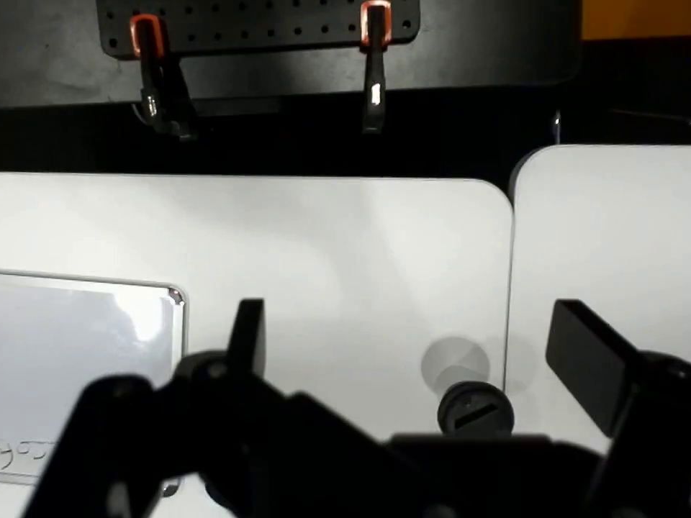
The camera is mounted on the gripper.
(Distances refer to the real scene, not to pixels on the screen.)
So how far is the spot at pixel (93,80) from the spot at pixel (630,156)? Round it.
61cm.
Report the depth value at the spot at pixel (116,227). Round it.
62cm.
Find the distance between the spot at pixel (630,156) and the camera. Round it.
65cm.
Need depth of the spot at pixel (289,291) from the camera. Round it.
64cm.
